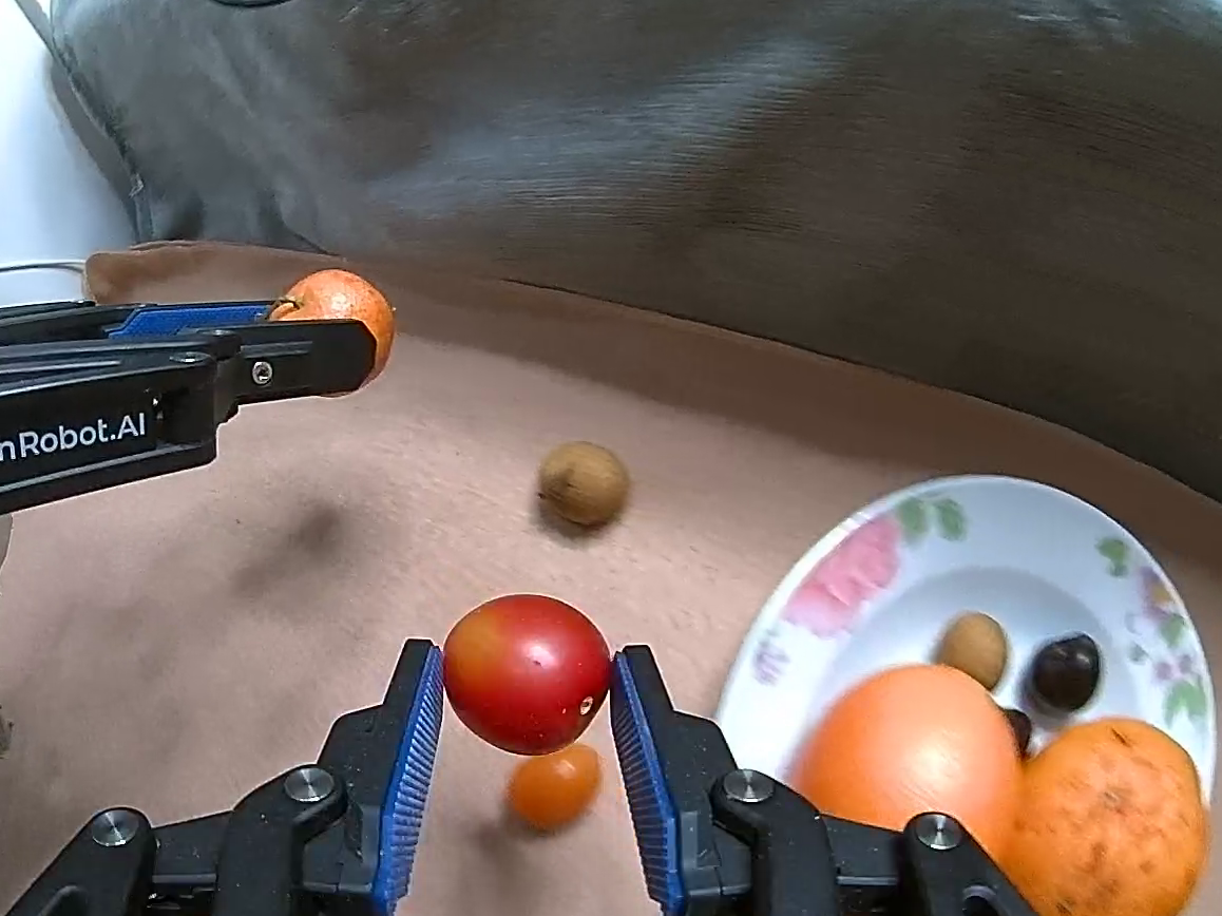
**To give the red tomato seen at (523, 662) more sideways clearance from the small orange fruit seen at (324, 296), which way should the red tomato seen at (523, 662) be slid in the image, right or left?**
right

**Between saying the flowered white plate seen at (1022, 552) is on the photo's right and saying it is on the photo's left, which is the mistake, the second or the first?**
the second

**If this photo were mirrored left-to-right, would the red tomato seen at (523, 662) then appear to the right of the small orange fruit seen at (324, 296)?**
no

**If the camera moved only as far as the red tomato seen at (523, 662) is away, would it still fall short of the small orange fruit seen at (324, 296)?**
yes

